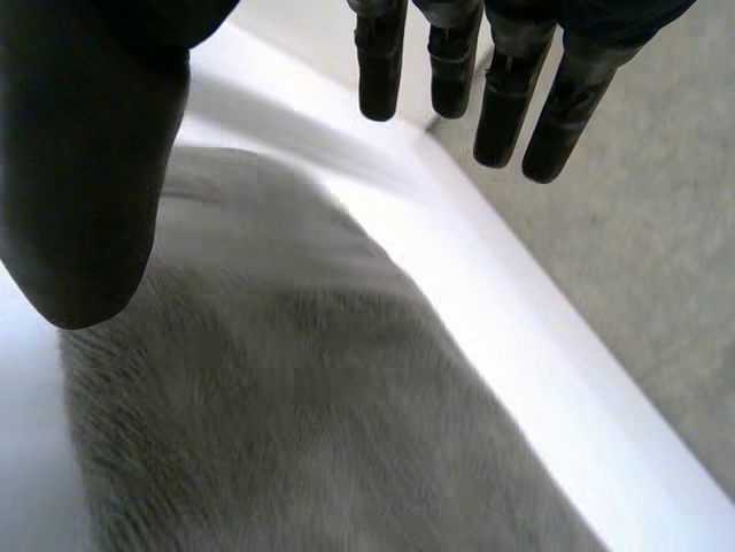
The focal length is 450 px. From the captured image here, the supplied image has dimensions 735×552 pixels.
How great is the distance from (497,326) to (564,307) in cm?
23.5

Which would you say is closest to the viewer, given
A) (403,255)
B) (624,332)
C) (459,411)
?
(459,411)

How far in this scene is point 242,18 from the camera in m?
0.58

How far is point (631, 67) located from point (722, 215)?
0.805 feet

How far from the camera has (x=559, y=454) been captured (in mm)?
330

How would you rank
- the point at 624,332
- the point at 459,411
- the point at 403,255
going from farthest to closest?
the point at 624,332, the point at 403,255, the point at 459,411

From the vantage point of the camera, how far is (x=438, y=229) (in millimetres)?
505

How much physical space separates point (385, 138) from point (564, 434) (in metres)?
0.44

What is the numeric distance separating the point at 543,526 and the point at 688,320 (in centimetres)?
40.8

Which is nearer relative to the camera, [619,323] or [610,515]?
[610,515]

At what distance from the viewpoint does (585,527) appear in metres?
0.29

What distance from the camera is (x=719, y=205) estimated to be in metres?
0.53

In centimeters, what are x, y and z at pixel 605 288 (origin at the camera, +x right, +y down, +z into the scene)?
(33.0, 2.2, 61.3)

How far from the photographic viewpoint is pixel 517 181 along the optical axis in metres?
0.73

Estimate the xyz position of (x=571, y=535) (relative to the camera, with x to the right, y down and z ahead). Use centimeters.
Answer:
(12.7, 16.1, 27.4)

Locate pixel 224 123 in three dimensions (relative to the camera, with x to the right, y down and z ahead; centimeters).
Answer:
(-11.2, -12.0, 36.5)

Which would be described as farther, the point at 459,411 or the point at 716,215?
the point at 716,215

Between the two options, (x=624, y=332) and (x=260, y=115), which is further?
(x=624, y=332)

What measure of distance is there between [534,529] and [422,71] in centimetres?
70.2

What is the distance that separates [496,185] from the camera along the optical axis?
2.483 ft

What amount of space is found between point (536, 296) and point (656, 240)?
0.571ft

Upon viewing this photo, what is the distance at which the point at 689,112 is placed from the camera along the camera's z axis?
56.8 cm

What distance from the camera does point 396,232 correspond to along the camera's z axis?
0.43 meters
